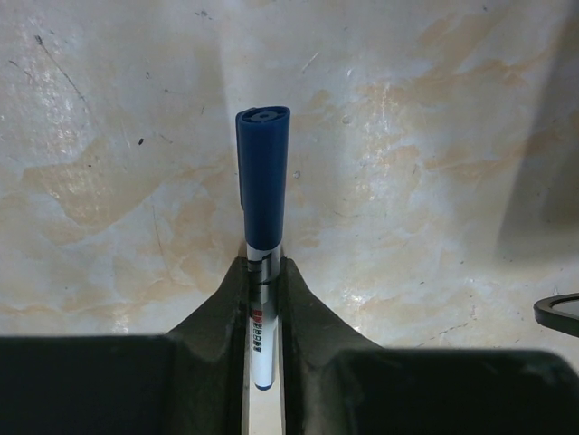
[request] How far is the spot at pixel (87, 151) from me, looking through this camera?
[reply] Roughly 4.7 in.
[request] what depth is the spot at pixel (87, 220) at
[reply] Roughly 5.2 in.
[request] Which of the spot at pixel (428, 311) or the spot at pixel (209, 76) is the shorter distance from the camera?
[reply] The spot at pixel (209, 76).
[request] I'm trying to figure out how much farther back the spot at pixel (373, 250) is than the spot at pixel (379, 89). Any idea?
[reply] Roughly 1.3 in.
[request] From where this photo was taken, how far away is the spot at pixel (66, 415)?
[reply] Roughly 1.1 in.
